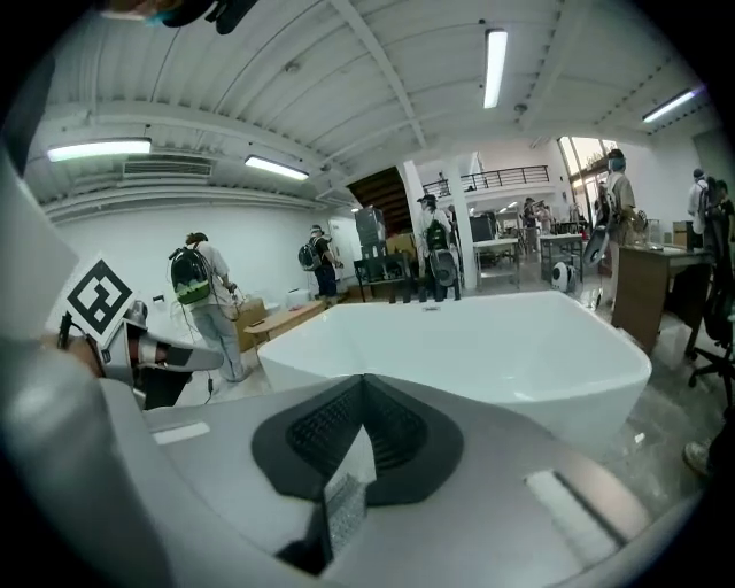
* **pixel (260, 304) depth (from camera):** 2.47 metres
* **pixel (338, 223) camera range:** 4.92 metres
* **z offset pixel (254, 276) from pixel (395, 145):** 0.68 metres
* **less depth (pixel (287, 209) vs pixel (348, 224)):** Pixel (287, 209)
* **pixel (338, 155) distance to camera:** 2.37 metres
